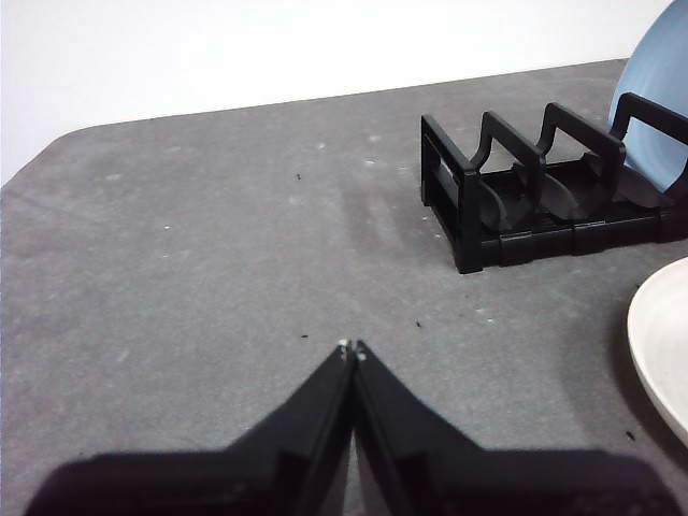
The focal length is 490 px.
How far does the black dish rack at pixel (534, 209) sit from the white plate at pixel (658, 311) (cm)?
Approx. 10.3 centimetres.
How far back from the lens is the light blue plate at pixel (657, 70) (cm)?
Approx. 42.3 centimetres.
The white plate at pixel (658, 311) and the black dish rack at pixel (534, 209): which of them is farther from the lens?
The black dish rack.
